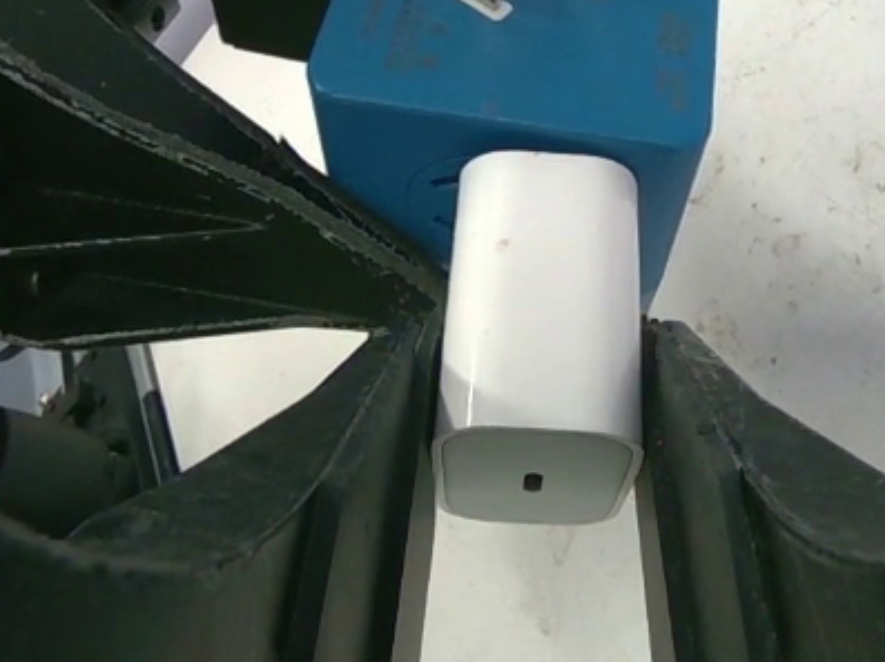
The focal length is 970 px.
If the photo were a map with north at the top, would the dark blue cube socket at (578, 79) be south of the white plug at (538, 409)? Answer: No.
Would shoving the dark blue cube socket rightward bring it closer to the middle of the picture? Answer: No.
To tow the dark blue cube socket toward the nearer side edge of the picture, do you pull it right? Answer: Yes.
